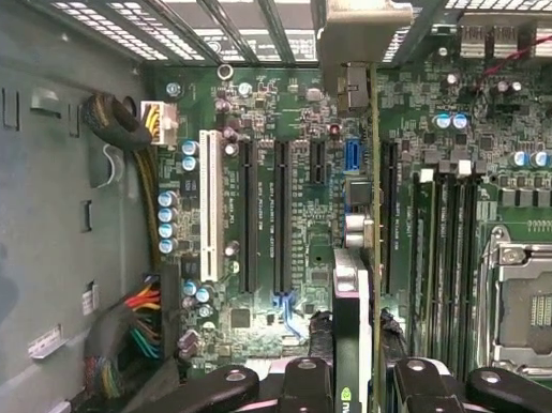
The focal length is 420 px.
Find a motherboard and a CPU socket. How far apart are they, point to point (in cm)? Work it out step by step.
Motherboard: pixel (527, 190), depth ≈ 24.2 cm
CPU socket: pixel (546, 314), depth ≈ 25.3 cm
Offset across the image ≈ 7.6 cm
Depth offset = 25.3 - 24.2 = 1.1 cm
Total distance = sqrt(offset across the image^2 + depth offset^2) = sqrt(7.6^2 + 1.1^2) = 7.7 cm
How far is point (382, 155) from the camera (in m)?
0.243
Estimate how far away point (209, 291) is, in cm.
24.9
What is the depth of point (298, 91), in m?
0.245
